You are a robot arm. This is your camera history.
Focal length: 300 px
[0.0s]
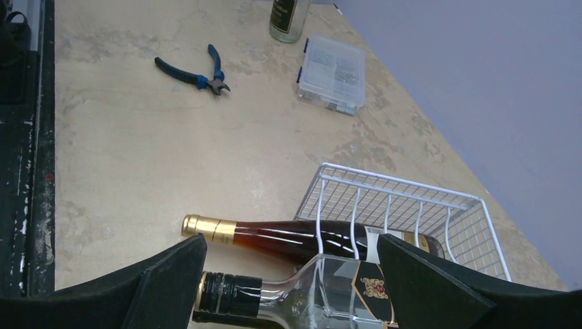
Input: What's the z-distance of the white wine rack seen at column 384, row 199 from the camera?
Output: 36.9 centimeters.
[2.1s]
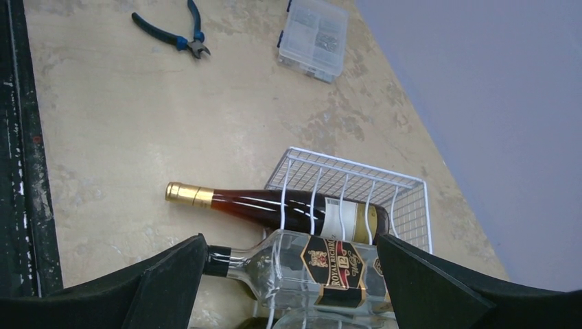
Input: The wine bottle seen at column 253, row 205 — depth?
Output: 41.7 centimeters.
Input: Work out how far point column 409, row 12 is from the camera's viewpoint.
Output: 66.9 centimeters.
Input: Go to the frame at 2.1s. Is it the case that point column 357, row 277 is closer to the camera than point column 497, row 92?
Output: Yes.
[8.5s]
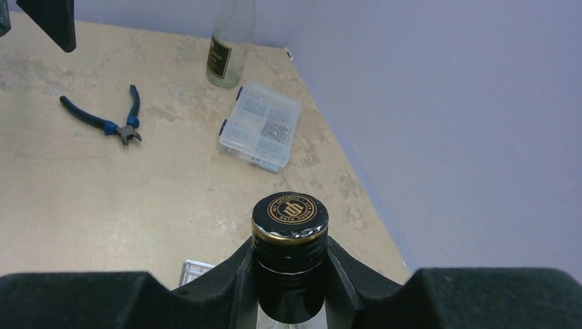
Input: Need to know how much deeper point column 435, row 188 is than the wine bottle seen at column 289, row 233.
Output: 43.1 centimeters.
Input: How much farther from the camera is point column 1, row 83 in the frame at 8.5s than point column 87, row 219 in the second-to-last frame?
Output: 9.5 centimeters.
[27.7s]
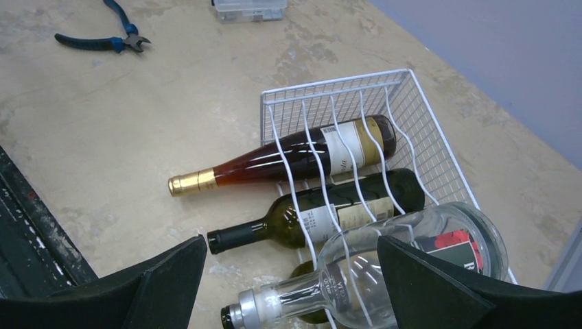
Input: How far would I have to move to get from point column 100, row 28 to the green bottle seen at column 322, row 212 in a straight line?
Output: 52.2 centimeters.
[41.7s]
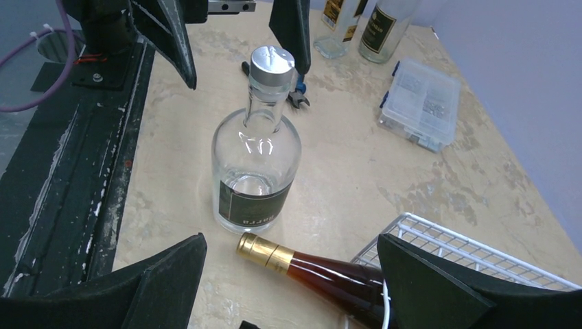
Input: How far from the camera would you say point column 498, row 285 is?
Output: 7.6 centimeters.
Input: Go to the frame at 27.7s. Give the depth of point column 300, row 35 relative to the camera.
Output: 58.8 centimeters.
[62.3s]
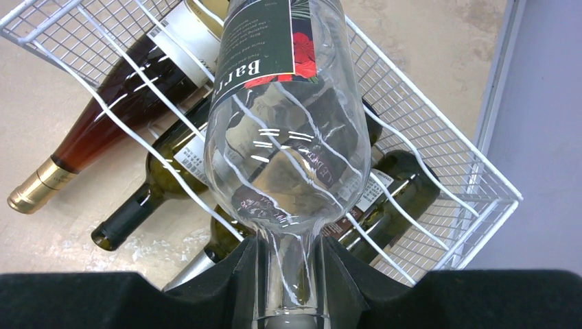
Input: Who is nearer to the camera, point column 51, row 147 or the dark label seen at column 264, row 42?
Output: The dark label seen at column 264, row 42.
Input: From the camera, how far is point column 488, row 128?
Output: 41.7 centimeters.
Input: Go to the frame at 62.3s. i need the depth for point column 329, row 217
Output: 12.6 centimeters.
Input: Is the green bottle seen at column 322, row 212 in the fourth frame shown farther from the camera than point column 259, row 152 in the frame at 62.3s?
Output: Yes.
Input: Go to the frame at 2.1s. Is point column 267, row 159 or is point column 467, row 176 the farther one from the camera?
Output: Point column 467, row 176.
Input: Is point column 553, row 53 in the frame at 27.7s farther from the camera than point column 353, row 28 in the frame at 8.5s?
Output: No.
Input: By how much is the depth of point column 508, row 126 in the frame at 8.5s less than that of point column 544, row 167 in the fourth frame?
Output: 11.2 centimeters.
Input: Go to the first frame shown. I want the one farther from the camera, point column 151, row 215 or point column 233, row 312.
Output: Point column 151, row 215.
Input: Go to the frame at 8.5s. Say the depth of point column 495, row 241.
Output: 45.0 centimeters.
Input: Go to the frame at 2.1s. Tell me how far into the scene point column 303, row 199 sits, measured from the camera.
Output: 42.4 centimeters.
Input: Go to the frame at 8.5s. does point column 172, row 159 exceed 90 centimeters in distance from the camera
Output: No.
